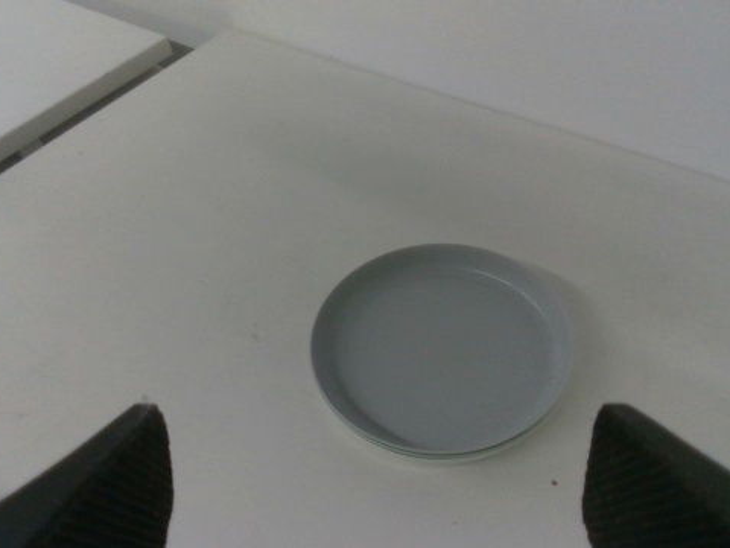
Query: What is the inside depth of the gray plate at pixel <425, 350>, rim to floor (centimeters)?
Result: 1.4
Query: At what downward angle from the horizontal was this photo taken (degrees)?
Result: 46
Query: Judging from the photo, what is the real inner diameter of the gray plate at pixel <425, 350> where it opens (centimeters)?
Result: 17.7
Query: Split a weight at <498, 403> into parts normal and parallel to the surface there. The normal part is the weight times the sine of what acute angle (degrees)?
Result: 90
